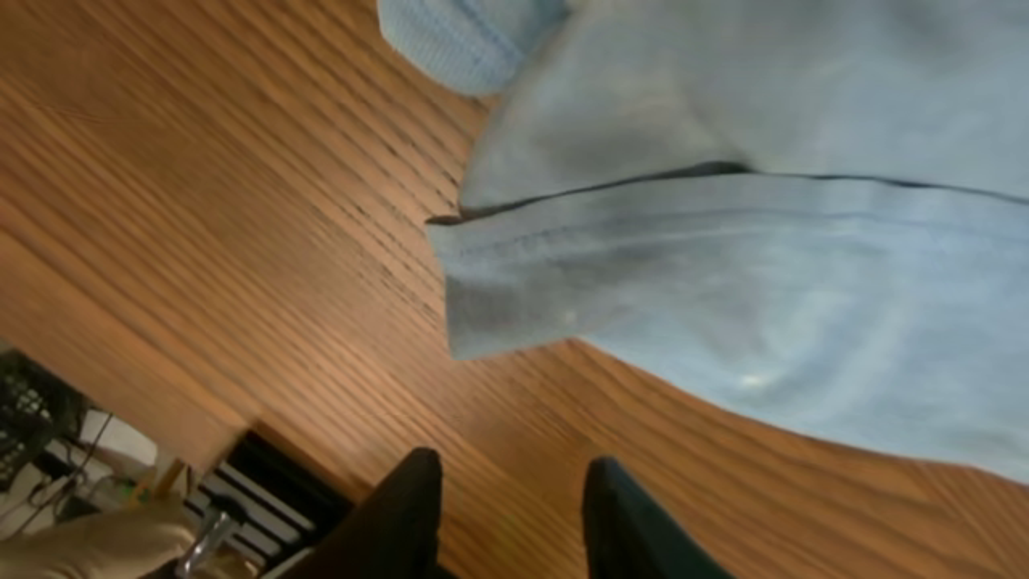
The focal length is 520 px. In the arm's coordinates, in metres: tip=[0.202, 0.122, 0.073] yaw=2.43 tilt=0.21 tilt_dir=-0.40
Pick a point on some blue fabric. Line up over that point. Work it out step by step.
Blue fabric: pixel (806, 280)
Going straight down, the gripper lands at: (563, 281)
Offset right in the picture ≈ 0.069 m
Offset up in the picture ≈ 0.006 m
Picture right, in the arm's axes = (cos(yaw), sin(yaw)) = (cos(2.43), sin(2.43)) = (-0.757, 0.653)
Picture up, in the arm's axes = (-sin(yaw), cos(yaw)) = (-0.653, -0.757)
Move = offset right · picture right + offset up · picture up = 0.069 · (-0.757, 0.653) + 0.006 · (-0.653, -0.757) = (-0.056, 0.041) m
New position = tip + move = (0.202, 0.122) + (-0.056, 0.041) = (0.146, 0.163) m
Length of the move = √((-0.056)² + 0.041²) = 0.069 m
Lined up to begin with (within 0.02 m)? 0.069 ≥ 0.02, so no
